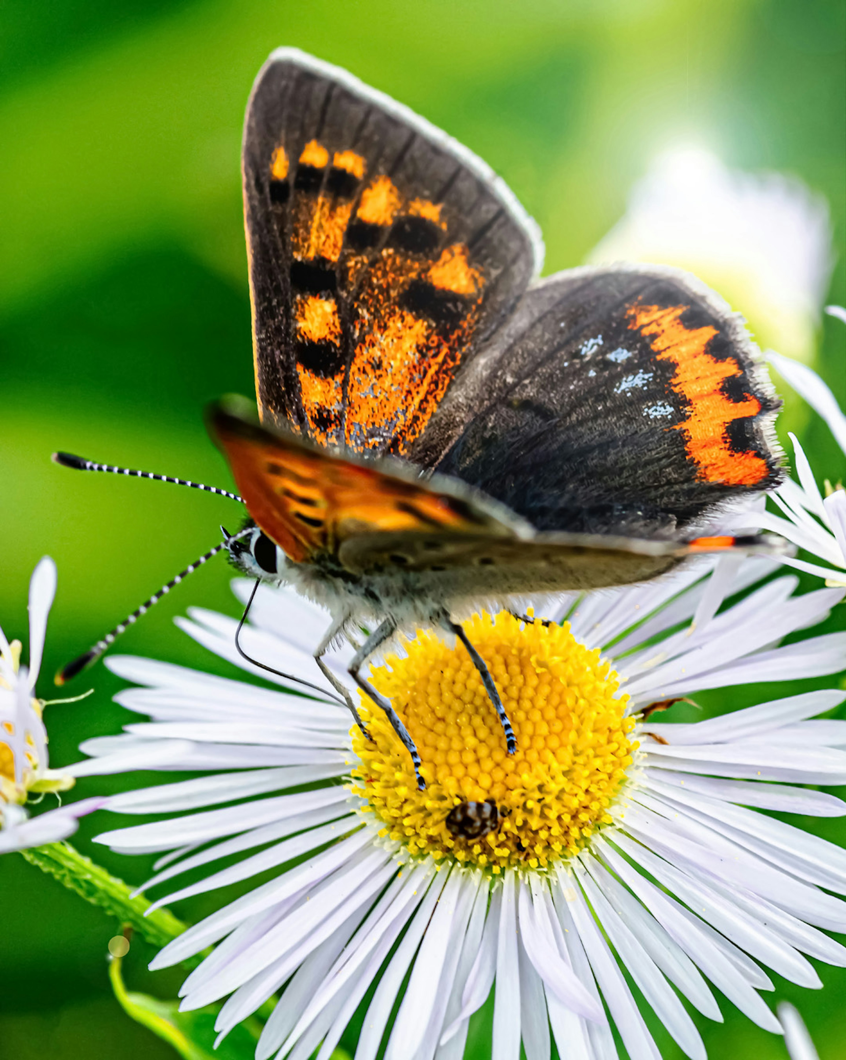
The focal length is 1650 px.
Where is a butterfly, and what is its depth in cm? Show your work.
Position in the image: (460, 383)
Edges: (243, 176), (662, 574)
Size in the image = √((662 - 243)² + (574 - 176)²) = 578 px
Actual size ≈ 1.8 cm
Depth = focal length × actual size / size in the image = 1650 × 1.8 / 578 = 5.1 cm
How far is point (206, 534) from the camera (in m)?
0.07
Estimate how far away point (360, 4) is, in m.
0.08
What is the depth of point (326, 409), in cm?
5.2
